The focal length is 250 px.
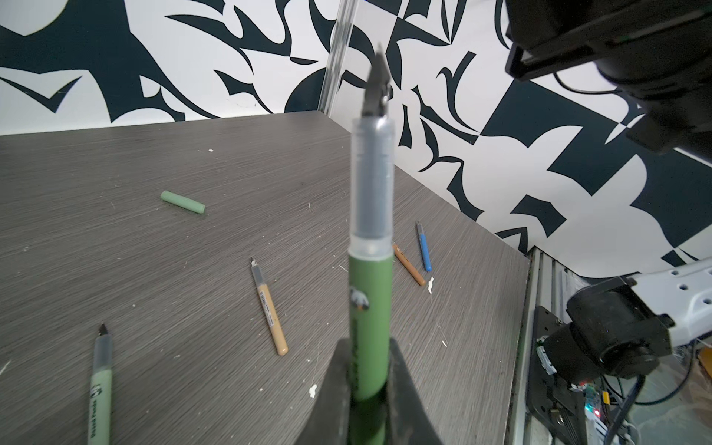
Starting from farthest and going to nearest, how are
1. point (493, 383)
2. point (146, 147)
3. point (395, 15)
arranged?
point (395, 15)
point (146, 147)
point (493, 383)

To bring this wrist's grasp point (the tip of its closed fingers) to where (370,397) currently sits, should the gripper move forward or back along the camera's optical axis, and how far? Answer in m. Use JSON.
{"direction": "back", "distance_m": 0.028}

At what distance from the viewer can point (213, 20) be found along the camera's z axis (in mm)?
486

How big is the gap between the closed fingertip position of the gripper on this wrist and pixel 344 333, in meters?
0.230

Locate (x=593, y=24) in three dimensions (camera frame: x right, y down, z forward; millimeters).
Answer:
(94, -73, 102)

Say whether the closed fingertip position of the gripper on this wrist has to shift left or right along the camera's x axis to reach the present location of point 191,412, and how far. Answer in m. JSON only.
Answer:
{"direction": "left", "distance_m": 0.147}

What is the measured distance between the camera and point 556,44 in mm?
117

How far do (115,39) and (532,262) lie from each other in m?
0.898

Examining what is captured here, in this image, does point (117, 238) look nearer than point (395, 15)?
Yes

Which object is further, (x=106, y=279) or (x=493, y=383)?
(x=493, y=383)

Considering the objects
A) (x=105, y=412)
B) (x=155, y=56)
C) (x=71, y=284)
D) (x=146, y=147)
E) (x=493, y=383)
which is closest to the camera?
(x=105, y=412)

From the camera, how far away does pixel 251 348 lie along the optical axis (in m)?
0.259

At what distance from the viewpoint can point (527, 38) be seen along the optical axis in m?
0.121

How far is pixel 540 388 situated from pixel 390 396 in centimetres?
39.5

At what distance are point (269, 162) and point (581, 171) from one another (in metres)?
0.655

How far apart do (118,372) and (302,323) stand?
0.161 metres

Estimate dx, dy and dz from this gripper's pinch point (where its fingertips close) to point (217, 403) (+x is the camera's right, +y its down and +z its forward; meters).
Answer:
(-0.131, 0.108, 0.127)

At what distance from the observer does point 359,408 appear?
2.57 inches

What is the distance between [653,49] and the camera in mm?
110

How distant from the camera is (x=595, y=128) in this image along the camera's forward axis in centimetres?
49.5

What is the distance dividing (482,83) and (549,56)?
0.528 m

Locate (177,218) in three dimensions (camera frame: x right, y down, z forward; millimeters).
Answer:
(-257, 8, 339)

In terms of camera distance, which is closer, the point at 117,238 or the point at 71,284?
the point at 71,284

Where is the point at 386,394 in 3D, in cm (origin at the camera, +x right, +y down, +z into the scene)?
(0.6, 4.5, 6.6)

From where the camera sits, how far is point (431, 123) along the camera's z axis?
0.674m

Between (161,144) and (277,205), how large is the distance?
231mm

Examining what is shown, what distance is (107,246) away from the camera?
28.3cm
